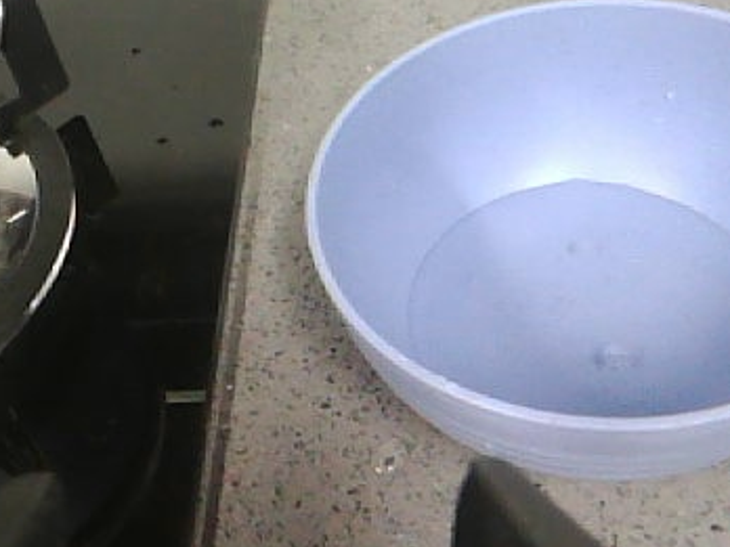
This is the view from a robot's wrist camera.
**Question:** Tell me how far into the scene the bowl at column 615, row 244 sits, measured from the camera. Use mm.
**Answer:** About 337 mm

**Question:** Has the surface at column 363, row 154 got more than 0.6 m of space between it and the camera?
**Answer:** No

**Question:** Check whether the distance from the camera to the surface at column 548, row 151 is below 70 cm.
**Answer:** Yes

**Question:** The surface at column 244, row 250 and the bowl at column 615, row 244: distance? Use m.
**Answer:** About 0.127 m

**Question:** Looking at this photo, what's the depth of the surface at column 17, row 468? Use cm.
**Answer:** About 31.4 cm

